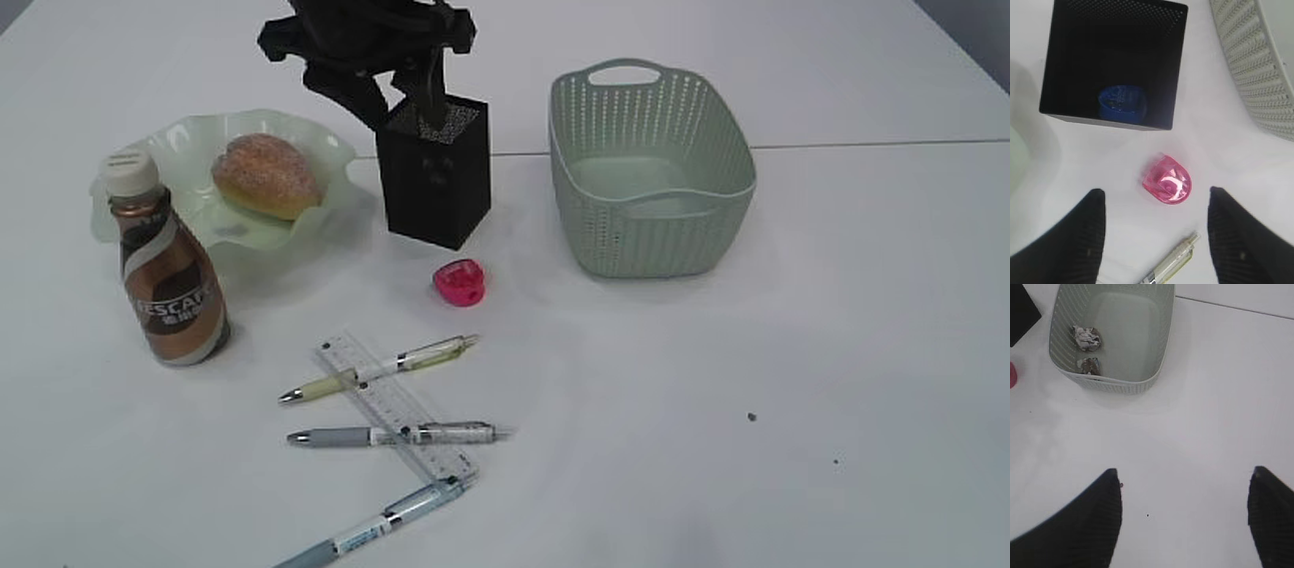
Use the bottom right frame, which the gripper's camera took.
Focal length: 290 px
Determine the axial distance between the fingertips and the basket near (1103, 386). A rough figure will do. 29 cm
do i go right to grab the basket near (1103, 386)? no
